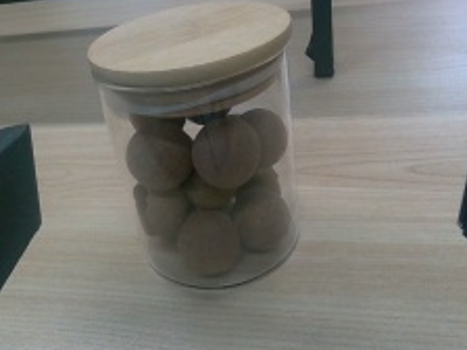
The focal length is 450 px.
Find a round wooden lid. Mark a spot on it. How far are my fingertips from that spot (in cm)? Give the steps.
Where the fingertips would meet: at (243, 145), depth: about 11.2 cm
Round wooden lid: at (194, 42), depth: about 15.3 cm
Forward = object depth - fingertip depth = 15.3 - 11.2 = 4.1 cm
Right of the fingertips: about -1.3 cm
Down from the fingertips: about -3.2 cm
Straight-line distance = sqrt(forward^2 + right^2 + down^2) = sqrt(4.1^2 + (-1.3)^2 + (-3.2)^2) = 5.4 cm
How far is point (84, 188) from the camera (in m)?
0.241
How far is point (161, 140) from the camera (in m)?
0.149
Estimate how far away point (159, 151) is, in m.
0.150
